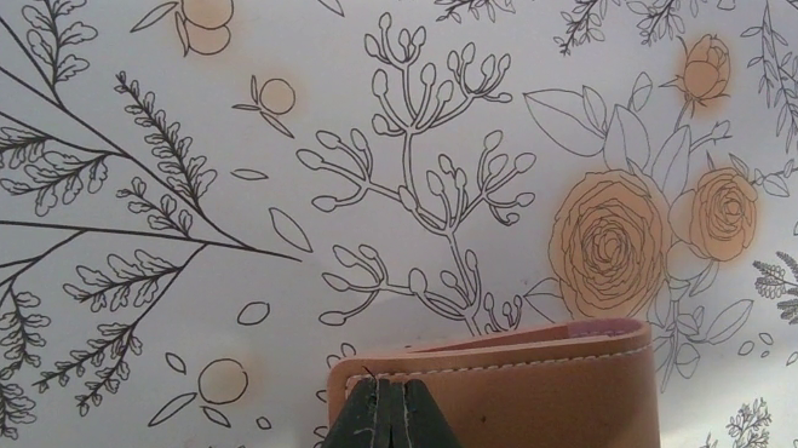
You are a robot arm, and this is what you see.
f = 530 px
how much do we shift the wrist sideways to center the fingers on the tan card holder seen at (545, 396)
(a) left 3.0 cm
(b) right 3.0 cm
b
how far till the fingertips are even with the tan card holder seen at (545, 396)
0.8 cm
